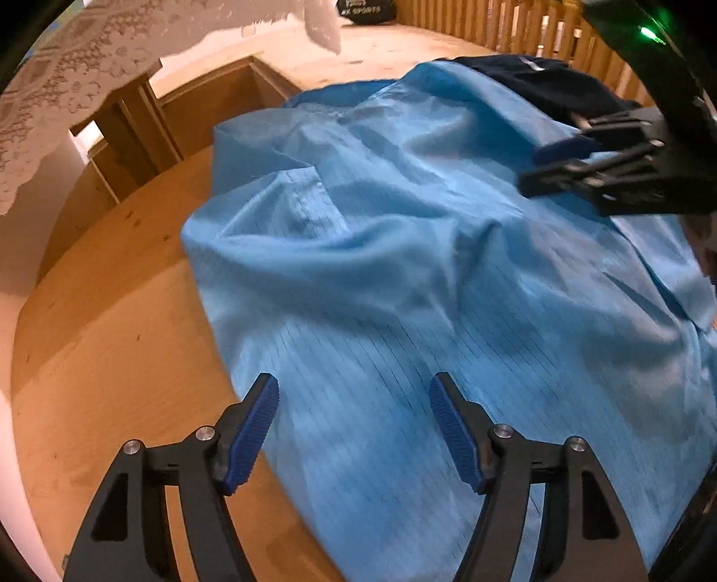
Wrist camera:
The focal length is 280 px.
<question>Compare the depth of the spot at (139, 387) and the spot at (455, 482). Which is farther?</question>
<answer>The spot at (139, 387)</answer>
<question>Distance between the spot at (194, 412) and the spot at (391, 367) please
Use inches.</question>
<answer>4.9 inches</answer>
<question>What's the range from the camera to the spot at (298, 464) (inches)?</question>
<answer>4.8 inches</answer>
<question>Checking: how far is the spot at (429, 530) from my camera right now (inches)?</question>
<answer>3.8 inches</answer>
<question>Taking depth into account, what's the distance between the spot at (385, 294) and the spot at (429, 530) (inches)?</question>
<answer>5.1 inches</answer>
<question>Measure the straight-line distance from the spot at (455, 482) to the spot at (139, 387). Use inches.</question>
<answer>8.5 inches</answer>
